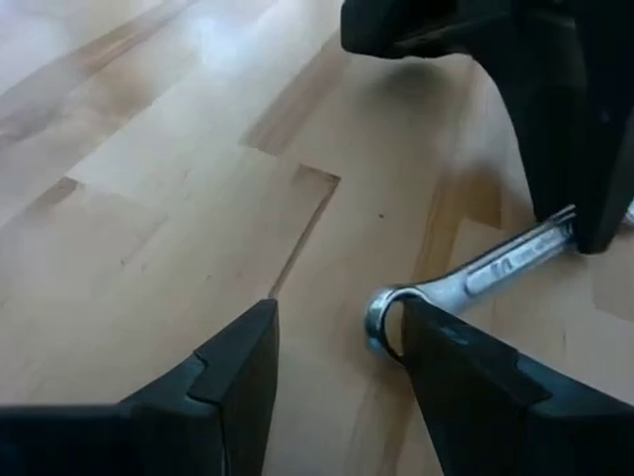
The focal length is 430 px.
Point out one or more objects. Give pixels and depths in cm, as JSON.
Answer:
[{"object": "silver wrench", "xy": [498, 270], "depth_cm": 12.7}]

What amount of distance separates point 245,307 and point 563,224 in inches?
4.20

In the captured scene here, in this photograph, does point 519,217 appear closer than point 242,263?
No

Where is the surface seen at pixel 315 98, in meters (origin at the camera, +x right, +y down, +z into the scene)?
(-0.001, -0.060, 0.186)

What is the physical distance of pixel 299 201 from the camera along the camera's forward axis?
0.482 ft

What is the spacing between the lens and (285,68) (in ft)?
0.651

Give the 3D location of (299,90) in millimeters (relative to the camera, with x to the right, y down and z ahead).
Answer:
(-8, -65, 188)

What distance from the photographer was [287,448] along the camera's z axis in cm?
9.7

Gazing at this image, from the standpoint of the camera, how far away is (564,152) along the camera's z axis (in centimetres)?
14.6

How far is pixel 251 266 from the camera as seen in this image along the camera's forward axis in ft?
0.420

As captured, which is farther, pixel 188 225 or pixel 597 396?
pixel 188 225

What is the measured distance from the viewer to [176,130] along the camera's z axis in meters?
0.163

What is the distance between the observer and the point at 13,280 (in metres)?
0.116

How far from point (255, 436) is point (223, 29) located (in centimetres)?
20.2

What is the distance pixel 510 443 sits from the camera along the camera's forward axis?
6.2 cm

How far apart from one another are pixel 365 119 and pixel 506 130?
63 millimetres

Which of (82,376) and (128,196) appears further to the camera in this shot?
(128,196)

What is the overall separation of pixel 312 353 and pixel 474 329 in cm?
4.2
